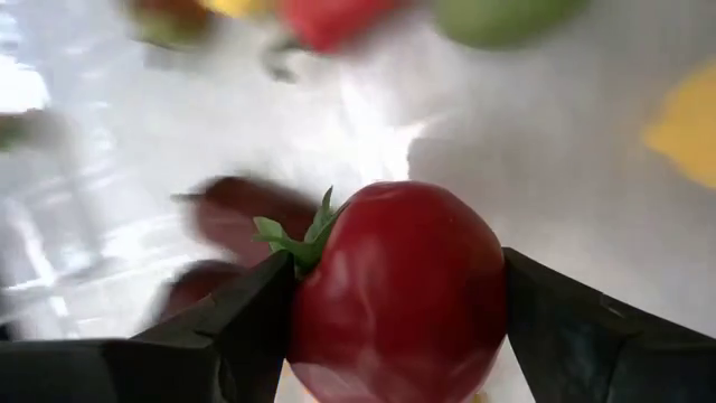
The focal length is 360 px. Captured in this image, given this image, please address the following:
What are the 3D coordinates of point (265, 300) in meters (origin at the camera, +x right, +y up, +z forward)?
(-0.020, -0.020, 0.077)

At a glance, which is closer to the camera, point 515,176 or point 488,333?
point 488,333

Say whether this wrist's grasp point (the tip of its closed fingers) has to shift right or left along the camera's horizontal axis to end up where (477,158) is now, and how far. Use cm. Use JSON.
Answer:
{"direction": "right", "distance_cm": 4.4}

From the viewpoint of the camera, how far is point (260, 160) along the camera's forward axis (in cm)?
21.3

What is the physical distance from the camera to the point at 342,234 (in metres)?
0.083

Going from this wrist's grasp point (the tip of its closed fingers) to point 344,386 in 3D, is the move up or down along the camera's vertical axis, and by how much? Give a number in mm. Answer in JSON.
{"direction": "down", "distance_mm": 21}

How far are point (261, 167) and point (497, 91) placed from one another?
0.440 ft

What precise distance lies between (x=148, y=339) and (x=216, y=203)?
5.83 inches

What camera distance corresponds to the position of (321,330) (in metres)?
0.080

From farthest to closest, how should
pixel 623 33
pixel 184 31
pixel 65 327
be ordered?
pixel 65 327
pixel 184 31
pixel 623 33

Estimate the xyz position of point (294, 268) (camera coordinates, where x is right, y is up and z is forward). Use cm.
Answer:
(-1.8, -1.7, 9.6)

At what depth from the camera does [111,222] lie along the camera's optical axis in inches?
10.74

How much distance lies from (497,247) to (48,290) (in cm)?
39.8

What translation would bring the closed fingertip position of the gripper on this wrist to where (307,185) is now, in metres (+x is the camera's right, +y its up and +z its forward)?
(-0.041, 0.030, 0.096)

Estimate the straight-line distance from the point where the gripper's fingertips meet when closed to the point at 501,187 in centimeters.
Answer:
8.5

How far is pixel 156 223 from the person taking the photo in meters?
0.255

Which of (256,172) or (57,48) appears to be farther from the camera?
(57,48)

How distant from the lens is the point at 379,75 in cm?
17.9

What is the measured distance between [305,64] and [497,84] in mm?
97

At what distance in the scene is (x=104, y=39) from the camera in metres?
0.237

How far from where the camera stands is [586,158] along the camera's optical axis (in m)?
0.155

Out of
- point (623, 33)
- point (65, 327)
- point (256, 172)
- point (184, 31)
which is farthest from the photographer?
point (65, 327)

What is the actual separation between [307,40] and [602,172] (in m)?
0.140

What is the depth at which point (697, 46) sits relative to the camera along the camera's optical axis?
0.447 ft

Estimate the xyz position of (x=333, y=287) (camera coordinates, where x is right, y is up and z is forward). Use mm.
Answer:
(-6, -18, 79)

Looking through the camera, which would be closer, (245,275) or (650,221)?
(245,275)

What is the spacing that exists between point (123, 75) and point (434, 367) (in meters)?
0.266
